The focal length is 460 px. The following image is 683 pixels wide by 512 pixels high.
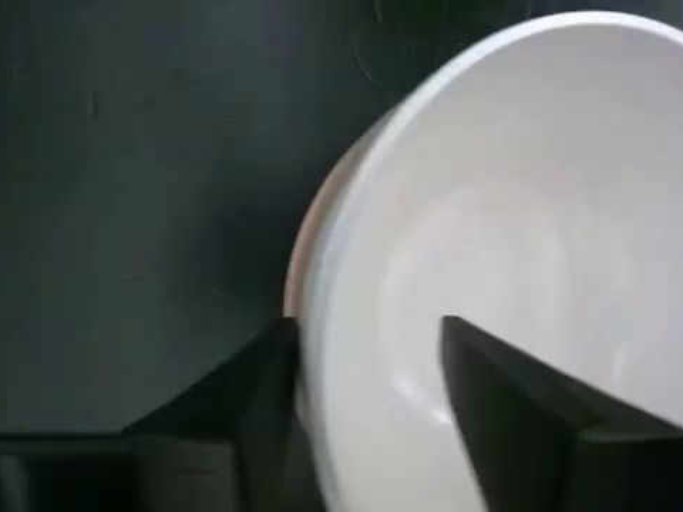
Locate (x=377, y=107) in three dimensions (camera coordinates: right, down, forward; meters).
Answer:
(0.016, -0.068, 0.212)

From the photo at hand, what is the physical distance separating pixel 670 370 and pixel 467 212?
0.085 metres

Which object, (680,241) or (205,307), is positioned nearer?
(680,241)

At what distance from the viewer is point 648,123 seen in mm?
138

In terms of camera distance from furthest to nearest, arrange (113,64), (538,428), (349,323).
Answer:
(113,64) → (349,323) → (538,428)

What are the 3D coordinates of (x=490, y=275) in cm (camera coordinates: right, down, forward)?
(5.3, 0.7, 16.5)

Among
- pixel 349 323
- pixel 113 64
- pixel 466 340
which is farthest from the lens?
pixel 113 64

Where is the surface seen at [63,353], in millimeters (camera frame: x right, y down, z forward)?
(-123, 43, 199)

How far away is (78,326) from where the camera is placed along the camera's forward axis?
0.199m

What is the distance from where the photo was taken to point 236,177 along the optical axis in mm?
204

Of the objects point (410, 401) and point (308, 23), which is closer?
point (410, 401)

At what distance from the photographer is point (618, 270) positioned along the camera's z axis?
16.1 centimetres

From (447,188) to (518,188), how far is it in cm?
2.5

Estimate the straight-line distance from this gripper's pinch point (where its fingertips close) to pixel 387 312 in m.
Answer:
0.050

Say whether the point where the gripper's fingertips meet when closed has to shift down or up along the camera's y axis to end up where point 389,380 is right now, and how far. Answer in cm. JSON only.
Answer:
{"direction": "down", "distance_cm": 2.2}

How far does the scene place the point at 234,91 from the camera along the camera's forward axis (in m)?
0.201

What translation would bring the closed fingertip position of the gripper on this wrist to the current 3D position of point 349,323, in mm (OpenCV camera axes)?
(-5, 2, 40)

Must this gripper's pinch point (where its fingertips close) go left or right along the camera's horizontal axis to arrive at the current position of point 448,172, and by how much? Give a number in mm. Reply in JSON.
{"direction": "right", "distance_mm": 27}

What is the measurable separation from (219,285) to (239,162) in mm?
56

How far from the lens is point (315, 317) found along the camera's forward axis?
9.2cm

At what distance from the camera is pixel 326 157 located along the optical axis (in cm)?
21.0

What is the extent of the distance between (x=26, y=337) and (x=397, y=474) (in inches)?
6.60

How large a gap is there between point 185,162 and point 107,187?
0.115ft

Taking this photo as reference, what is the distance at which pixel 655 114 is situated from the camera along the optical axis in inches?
5.32

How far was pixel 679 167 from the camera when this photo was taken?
14.2 cm

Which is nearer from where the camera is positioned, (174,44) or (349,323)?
(349,323)

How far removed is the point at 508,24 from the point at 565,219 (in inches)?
4.42
